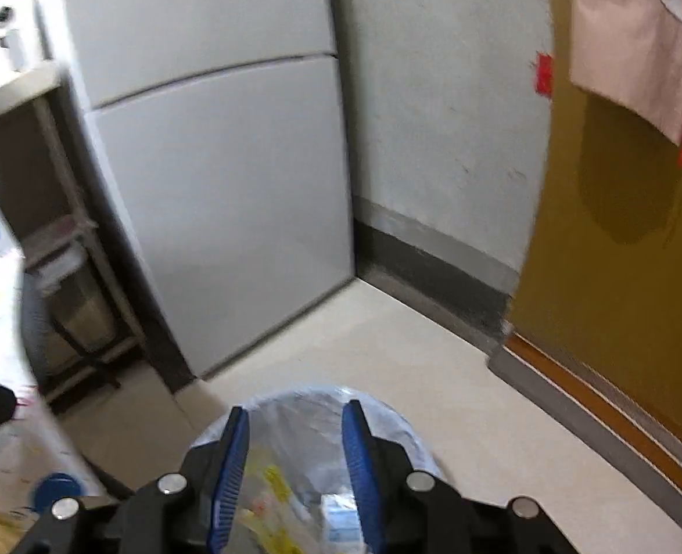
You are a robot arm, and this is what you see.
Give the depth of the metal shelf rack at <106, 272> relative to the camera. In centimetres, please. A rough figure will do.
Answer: ~63 centimetres
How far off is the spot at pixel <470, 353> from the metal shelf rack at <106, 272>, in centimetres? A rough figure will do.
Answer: ~83 centimetres
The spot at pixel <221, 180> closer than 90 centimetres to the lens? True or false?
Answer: True
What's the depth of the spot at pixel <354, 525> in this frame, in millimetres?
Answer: ~434 millimetres
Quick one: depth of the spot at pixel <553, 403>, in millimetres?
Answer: ~653 millimetres
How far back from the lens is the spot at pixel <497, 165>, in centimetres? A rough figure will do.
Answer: ~64 centimetres
